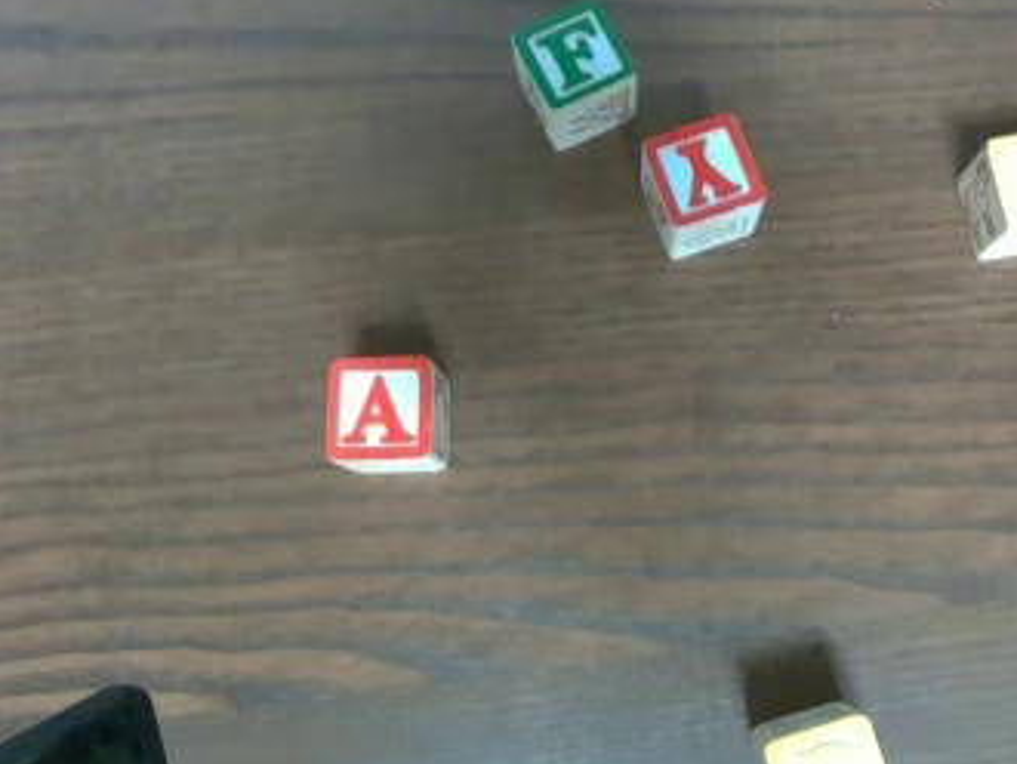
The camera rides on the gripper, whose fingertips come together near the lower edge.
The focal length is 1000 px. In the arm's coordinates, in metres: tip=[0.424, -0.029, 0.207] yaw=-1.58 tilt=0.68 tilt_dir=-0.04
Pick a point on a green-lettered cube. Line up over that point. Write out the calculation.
Green-lettered cube: pixel (574, 56)
Where the gripper would land: (613, 659)
Gap right in the picture ~ -0.015 m
Gap up in the picture ~ 0.183 m
Picture right, in the arm's axes = (cos(yaw), sin(yaw)) = (cos(-1.58), sin(-1.58)) = (-0.009, -1.000)
Picture up, in the arm's axes = (-sin(yaw), cos(yaw)) = (1.000, -0.009)
Move = gap right * picture right + gap up * picture up = -0.015 * (-0.009, -1.000) + 0.183 * (1.000, -0.009) = (0.183, 0.013) m
Target = tip + move = (0.424, -0.029) + (0.183, 0.013) = (0.607, -0.016) m
Distance to move = sqrt(0.183**2 + 0.013**2) = 0.183 m
Lined up before the move (within 0.02 m)? 0.183 >= 0.02, so no
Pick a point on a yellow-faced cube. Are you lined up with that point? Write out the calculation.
Yellow-faced cube: pixel (821, 743)
Where the gripper would land: (613, 659)
Gap right in the picture ~ 0.057 m
Gap up in the picture ~ -0.020 m
Picture right, in the arm's axes = (cos(yaw), sin(yaw)) = (cos(-1.58), sin(-1.58)) = (-0.009, -1.000)
Picture up, in the arm's axes = (-sin(yaw), cos(yaw)) = (1.000, -0.009)
Move = gap right * picture right + gap up * picture up = 0.057 * (-0.009, -1.000) + (-0.020) * (1.000, -0.009) = (-0.021, -0.057) m
Target = tip + move = (0.424, -0.029) + (-0.021, -0.057) = (0.403, -0.086) m
Distance to move = sqrt((-0.021)**2 + (-0.057)**2) = 0.061 m
Lined up (within 0.02 m)? 0.061 >= 0.02, so no
